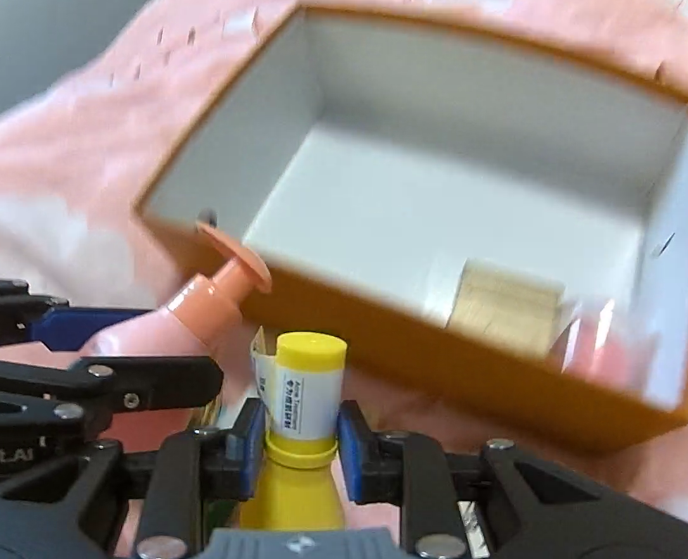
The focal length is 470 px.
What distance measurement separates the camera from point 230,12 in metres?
0.554

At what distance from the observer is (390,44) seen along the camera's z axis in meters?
0.332

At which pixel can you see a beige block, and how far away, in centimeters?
(507, 307), 25.0 centimeters

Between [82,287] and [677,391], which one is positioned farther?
[82,287]

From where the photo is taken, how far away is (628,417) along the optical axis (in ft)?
0.576

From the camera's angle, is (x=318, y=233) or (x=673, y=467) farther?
(x=318, y=233)

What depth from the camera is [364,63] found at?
1.184 ft

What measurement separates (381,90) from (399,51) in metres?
0.052

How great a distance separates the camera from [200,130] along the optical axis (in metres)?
0.271

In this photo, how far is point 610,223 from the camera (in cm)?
32.1

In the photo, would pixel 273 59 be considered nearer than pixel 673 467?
No

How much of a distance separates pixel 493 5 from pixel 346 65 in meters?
0.275

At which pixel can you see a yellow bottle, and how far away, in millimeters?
[303,391], 120 millimeters

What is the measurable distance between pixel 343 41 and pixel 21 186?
0.901ft

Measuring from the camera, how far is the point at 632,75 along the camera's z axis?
0.830ft

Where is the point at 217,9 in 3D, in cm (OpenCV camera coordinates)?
(-16.8, -38.0, 57.1)

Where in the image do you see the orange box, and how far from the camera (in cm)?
(437,353), 22.1 cm

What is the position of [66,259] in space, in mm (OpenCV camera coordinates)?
(-187, -15, 284)

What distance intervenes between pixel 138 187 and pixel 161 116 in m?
0.081

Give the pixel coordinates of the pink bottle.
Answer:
(202, 309)

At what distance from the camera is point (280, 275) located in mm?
225
